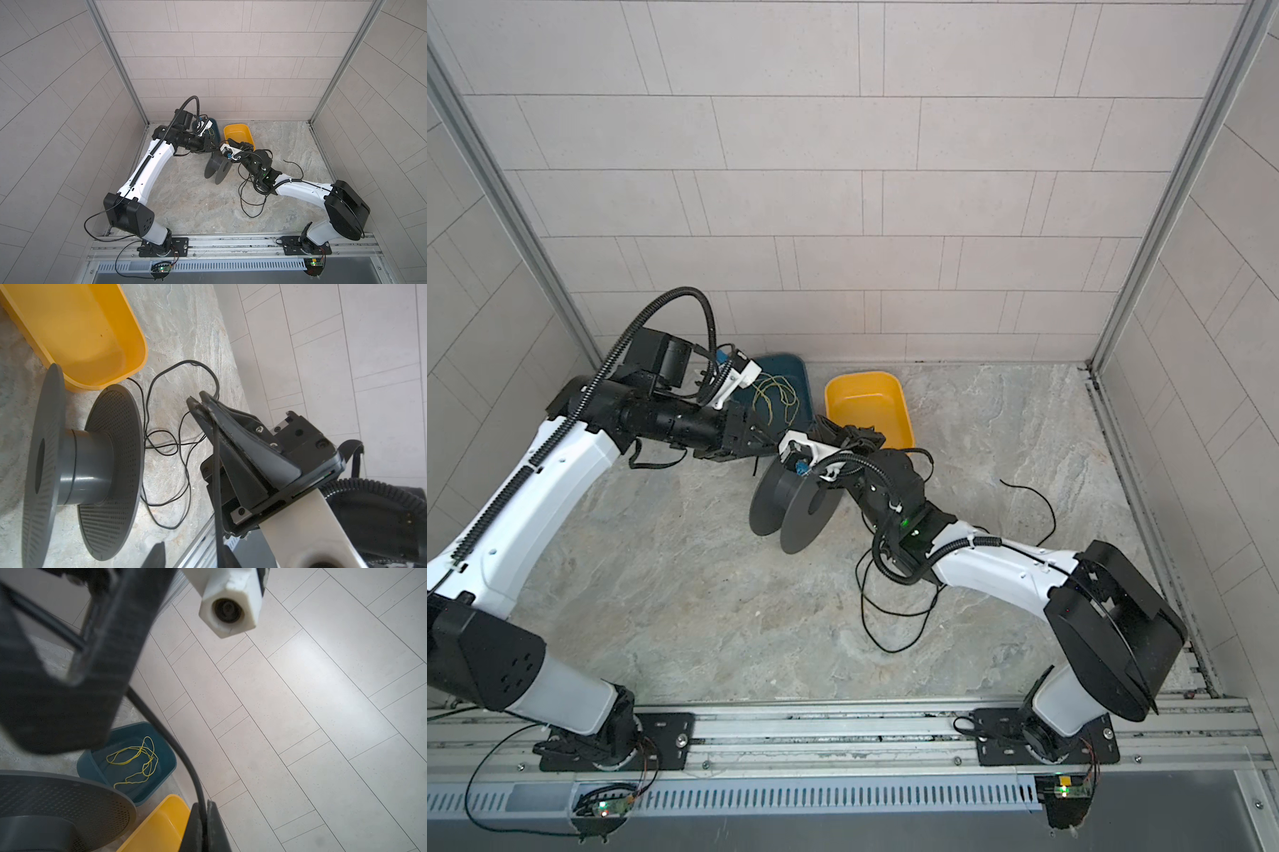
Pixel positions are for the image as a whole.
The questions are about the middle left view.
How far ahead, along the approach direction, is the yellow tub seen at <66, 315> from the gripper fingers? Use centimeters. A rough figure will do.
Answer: Something like 32cm.
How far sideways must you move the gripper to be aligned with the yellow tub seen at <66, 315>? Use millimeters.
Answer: Estimate: 200mm left.
